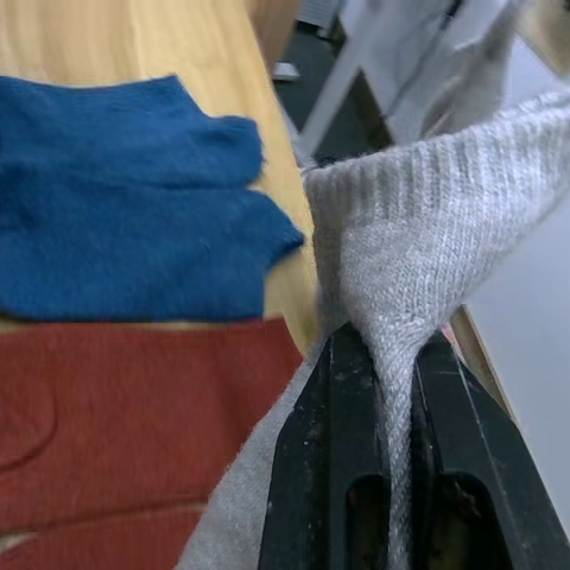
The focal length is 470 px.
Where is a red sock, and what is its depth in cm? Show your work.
Pixel: (92, 420)
Edges: (128, 327), (131, 509)
Apparent size = sqrt((131 - 128)^2 + (509 - 327)^2) = 182 px
Real size ≈ 8.2 cm
Depth = focal length * real size / apparent size = 470 * 8.2 / 182 = 21.2 cm
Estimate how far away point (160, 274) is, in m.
0.254
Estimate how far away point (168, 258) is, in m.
0.263
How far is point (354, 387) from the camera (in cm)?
6.8
